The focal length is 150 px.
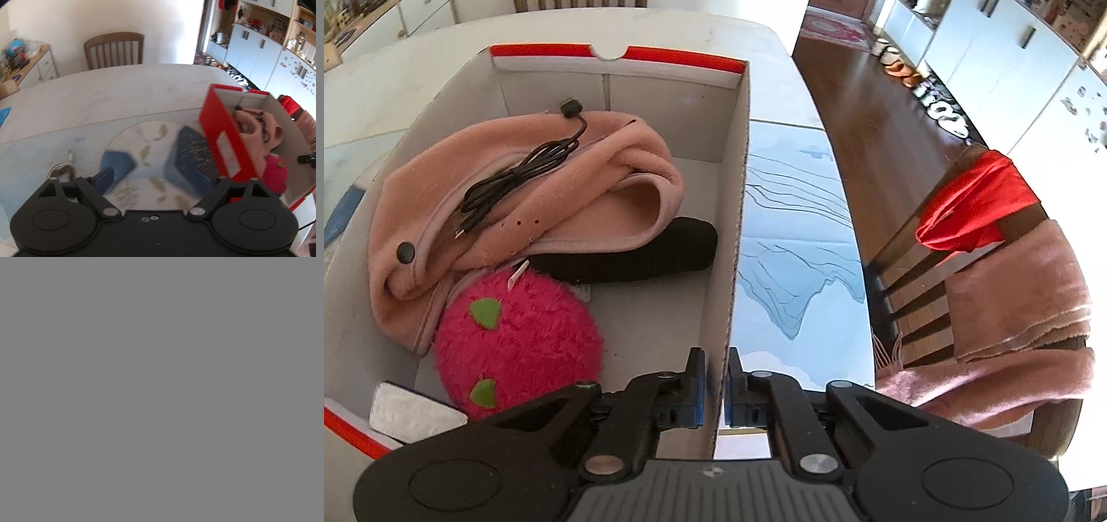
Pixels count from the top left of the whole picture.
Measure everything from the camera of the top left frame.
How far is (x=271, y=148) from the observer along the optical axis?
0.23 m

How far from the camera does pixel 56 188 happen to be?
0.07 m

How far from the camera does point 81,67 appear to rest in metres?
1.03

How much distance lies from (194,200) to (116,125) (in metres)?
0.23

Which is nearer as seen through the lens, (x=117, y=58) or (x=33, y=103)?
(x=33, y=103)

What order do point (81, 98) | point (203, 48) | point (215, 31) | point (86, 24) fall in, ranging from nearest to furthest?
point (81, 98) → point (86, 24) → point (215, 31) → point (203, 48)

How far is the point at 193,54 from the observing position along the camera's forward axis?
1241 millimetres

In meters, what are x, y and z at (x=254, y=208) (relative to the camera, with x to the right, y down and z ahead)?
(0.049, 0.036, 0.054)

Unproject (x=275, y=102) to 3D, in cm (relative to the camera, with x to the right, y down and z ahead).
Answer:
(32.1, -8.6, 29.1)

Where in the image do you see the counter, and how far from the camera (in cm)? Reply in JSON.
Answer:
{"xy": [99, 99], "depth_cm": 39.1}

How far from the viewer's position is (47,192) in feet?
0.23

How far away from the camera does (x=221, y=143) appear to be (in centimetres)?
25.1

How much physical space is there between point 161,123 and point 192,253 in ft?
1.03

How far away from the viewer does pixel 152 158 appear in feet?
0.93

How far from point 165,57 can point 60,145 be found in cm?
121.2

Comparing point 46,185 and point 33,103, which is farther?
point 33,103

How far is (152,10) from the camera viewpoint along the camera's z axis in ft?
2.75

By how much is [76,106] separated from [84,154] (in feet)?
0.55
